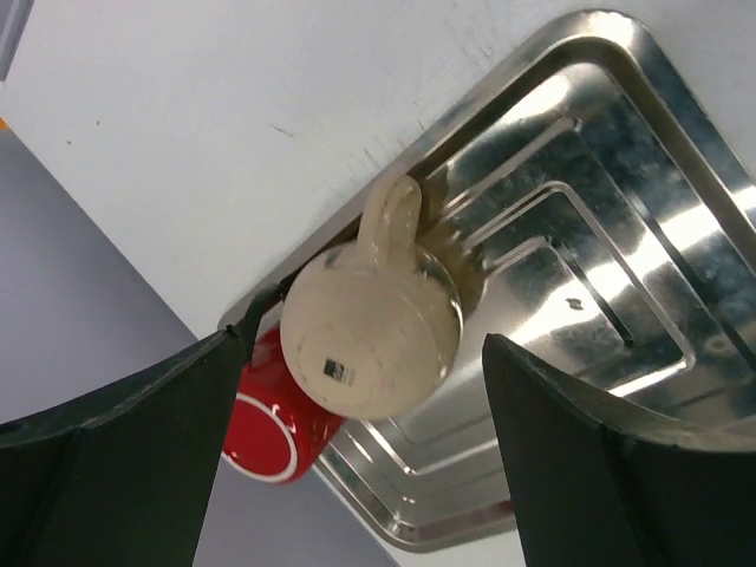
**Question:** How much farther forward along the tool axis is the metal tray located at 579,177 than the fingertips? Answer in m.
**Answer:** around 0.119 m

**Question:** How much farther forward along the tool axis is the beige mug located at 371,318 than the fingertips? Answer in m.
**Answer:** around 0.048 m

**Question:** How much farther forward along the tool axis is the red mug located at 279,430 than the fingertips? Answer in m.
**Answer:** around 0.027 m

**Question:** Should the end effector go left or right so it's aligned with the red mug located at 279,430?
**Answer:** left

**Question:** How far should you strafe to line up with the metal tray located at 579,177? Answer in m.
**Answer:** right 0.110 m

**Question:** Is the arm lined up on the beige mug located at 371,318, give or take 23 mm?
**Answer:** no

